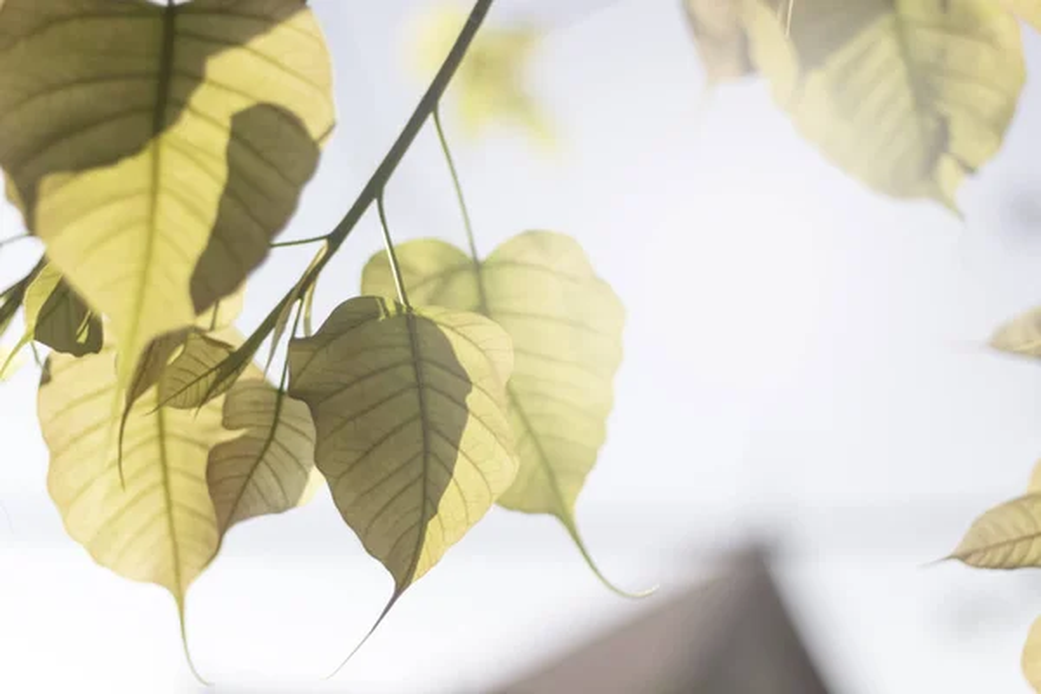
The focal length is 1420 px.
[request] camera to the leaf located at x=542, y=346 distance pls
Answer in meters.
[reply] The leaf located at x=542, y=346 sits about 0.455 m away.
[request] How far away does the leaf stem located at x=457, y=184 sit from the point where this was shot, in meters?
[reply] Roughly 0.470 m.
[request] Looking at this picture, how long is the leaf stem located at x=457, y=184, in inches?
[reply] Roughly 2.1 in at its longest.
